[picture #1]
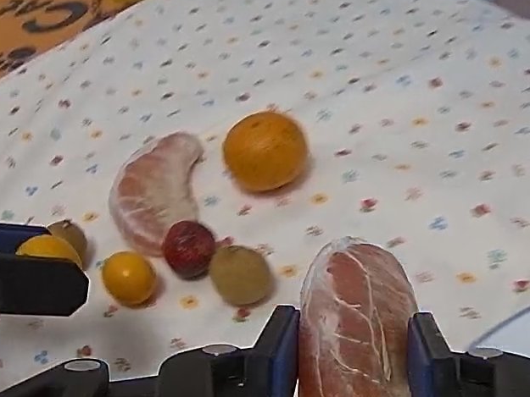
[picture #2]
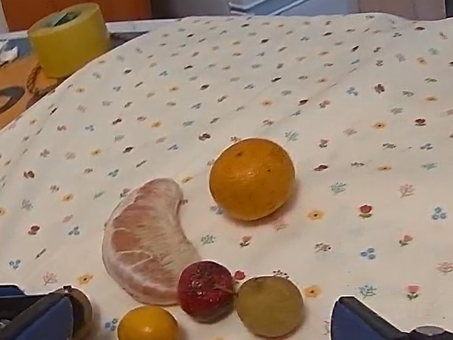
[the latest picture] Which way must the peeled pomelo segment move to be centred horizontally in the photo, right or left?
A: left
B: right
B
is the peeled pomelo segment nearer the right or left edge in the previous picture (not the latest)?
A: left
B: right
B
